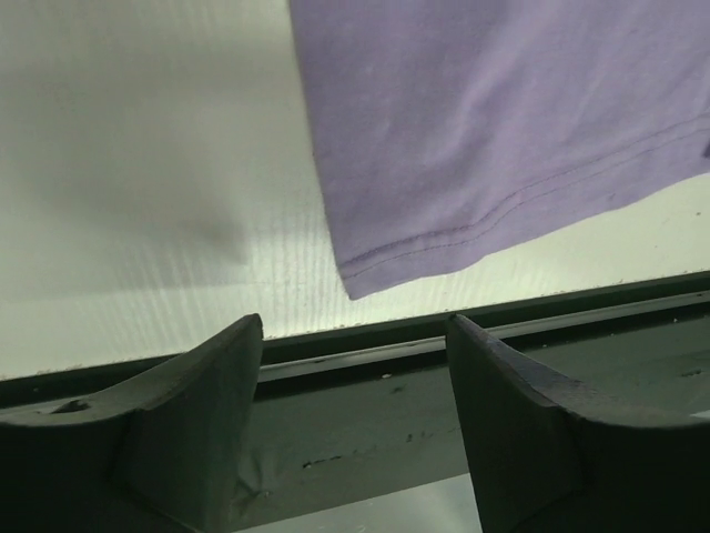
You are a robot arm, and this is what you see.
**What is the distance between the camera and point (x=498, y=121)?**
151 mm.

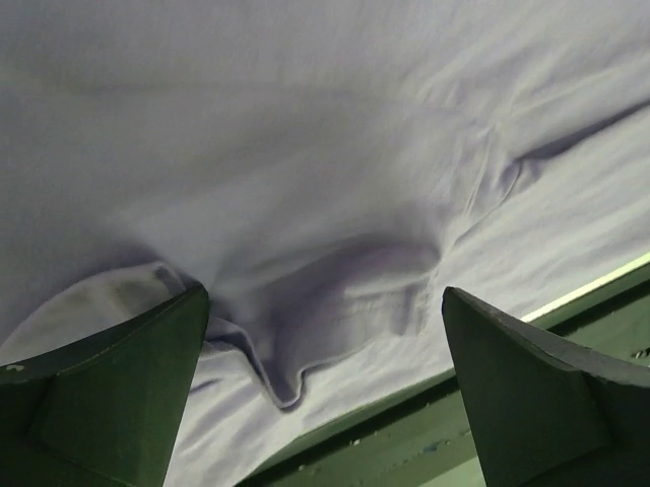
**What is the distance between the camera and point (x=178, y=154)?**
112 mm.

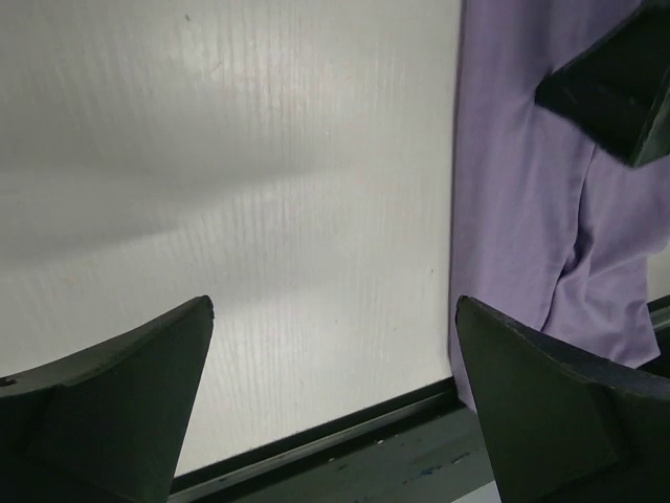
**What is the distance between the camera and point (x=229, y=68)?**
162 mm.

